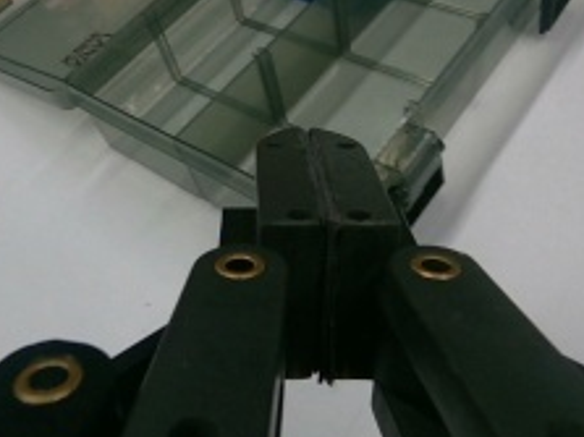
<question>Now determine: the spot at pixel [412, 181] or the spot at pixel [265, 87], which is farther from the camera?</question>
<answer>the spot at pixel [265, 87]</answer>
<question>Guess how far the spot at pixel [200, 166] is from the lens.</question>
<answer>about 0.190 m</answer>
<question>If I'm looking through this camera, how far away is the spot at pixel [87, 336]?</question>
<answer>about 0.201 m</answer>
